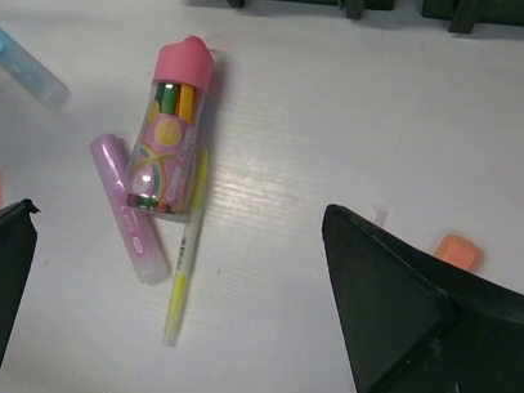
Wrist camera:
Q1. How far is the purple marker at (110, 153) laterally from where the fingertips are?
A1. left 6.2 centimetres

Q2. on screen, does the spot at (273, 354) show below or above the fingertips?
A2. below

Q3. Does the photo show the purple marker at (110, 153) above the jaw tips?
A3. yes

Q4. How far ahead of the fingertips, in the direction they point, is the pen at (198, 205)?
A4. 12.7 centimetres

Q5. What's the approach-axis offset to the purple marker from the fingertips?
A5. 16.7 centimetres

